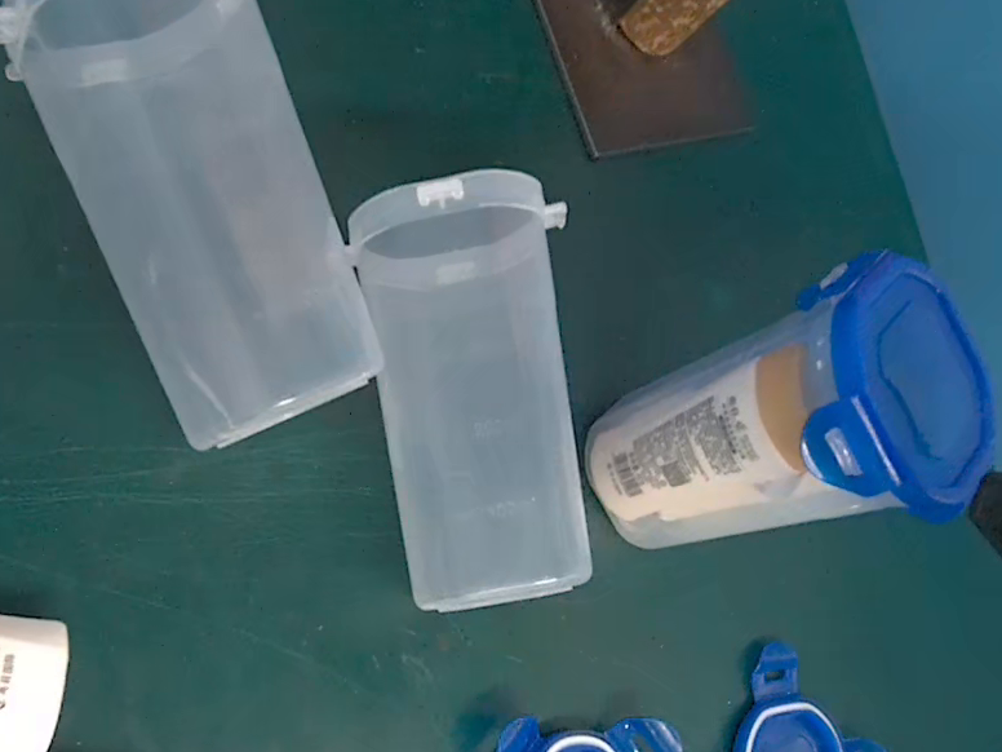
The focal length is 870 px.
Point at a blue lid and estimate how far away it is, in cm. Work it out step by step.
Position in the image: (904, 438)
Endpoints: (892, 254), (903, 503)
Size in pixels = sqrt((903 - 892)^2 + (503 - 254)^2) = 249 px
Real size: about 8.2 cm
Depth = focal length * real size / size in pixels = 870 * 8.2 / 249 = 28.7 cm
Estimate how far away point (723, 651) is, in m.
0.43
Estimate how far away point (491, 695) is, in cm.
35.3
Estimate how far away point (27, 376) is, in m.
0.28
